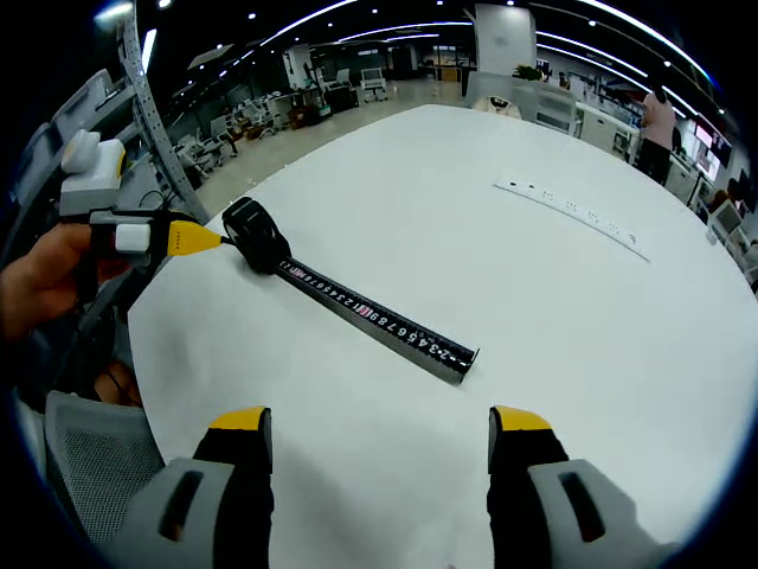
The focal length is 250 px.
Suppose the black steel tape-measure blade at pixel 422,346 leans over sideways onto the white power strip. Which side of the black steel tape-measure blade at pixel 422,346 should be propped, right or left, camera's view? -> right
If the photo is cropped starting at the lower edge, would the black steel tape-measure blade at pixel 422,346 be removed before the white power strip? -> yes
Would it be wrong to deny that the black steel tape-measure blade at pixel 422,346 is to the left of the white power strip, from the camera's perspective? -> yes
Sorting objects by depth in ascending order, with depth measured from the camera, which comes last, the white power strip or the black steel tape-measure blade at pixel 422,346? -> the white power strip
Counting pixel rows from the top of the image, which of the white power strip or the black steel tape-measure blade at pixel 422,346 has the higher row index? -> the black steel tape-measure blade
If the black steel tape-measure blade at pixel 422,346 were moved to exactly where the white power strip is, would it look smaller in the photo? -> yes
